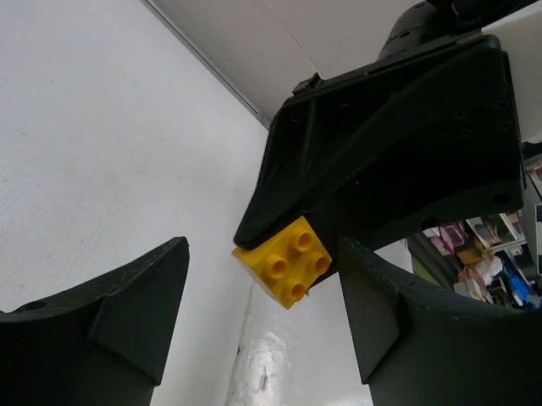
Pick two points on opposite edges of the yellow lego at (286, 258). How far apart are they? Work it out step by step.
Physical span ≈ 3.2 cm
Edges: (258, 281), (316, 235)
Span in pixels = √((316 - 258)² + (281 - 235)²) = 74 px
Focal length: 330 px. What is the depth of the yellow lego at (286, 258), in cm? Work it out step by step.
Distance = focal length × physical span / span in pixels = 330 × 3.2 / 74 = 14.3 cm
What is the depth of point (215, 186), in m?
0.539
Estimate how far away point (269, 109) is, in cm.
78.6
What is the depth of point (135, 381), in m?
0.095
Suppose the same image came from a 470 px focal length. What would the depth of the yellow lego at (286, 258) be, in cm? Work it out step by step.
Distance = focal length × physical span / span in pixels = 470 × 3.2 / 74 = 20.3 cm
